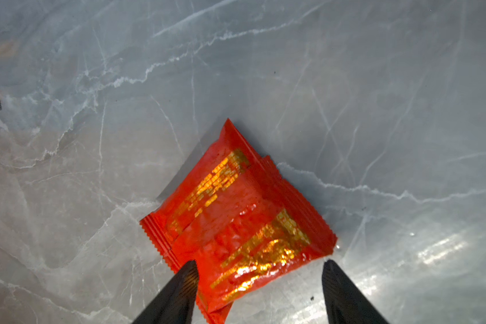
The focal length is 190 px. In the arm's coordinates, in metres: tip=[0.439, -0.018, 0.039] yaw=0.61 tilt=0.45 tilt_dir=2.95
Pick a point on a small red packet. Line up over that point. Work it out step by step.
Small red packet: pixel (236, 220)
Spot straight below the gripper: (264, 263)
Gap right in the picture ~ -0.016 m
Gap up in the picture ~ 0.019 m
Picture right, in the arm's axes = (cos(yaw), sin(yaw)) = (cos(0.61), sin(0.61)) = (0.820, 0.573)
Picture up, in the arm's axes = (-sin(yaw), cos(yaw)) = (-0.573, 0.820)
Move = gap right * picture right + gap up * picture up = -0.016 * (0.820, 0.573) + 0.019 * (-0.573, 0.820) = (-0.024, 0.006) m
Goal = tip + move = (0.439, -0.018) + (-0.024, 0.006) = (0.415, -0.012) m
Length of the move = sqrt((-0.024)**2 + 0.006**2) = 0.025 m
Lined up to begin with (within 0.02 m)? 0.025 >= 0.02, so no
